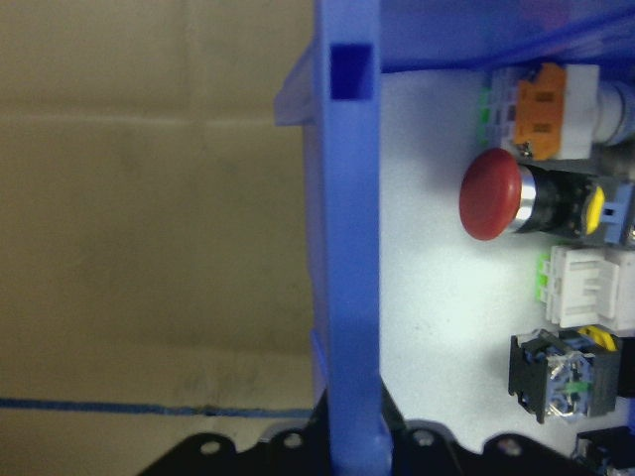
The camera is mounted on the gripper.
Tell me the distance from the camera to point (391,401). I need it in cm. Format: JSON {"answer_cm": 13.9}
quick check: point (426,441) or point (424,411) closer to cam? Format: JSON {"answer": "point (426,441)"}
How much is the distance from point (391,401) to point (426,441)? I need it in cm. Format: JSON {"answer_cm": 2.6}
